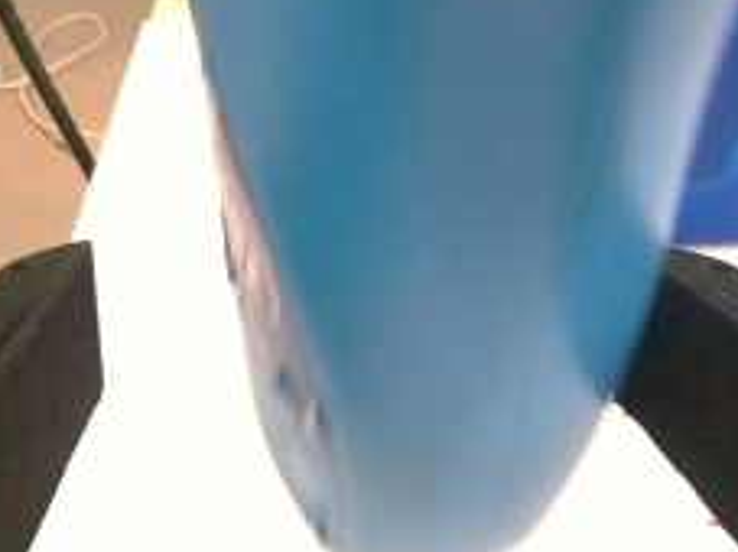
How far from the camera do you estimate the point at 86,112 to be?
4.928 feet

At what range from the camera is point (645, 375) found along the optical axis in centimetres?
9.6

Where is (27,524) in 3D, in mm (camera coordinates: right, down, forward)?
(-37, 27, 74)

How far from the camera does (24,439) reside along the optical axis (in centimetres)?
7.3

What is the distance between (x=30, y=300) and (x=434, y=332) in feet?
0.157

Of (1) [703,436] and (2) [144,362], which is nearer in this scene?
(1) [703,436]

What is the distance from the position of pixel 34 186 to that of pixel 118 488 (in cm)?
129.8

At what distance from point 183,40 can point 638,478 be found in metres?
0.377

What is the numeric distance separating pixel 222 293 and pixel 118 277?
54 millimetres

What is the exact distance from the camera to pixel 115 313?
0.322 meters

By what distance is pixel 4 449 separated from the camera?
0.222 feet

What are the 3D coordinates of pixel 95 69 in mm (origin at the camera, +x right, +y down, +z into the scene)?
(-653, -494, 1607)

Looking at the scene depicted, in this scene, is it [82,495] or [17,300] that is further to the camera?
[82,495]

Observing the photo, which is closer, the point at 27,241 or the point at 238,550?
the point at 238,550

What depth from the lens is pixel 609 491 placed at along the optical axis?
27.2cm

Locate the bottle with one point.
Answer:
(434, 180)

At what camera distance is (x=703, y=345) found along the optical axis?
87mm

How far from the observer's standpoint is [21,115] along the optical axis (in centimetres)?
154.4
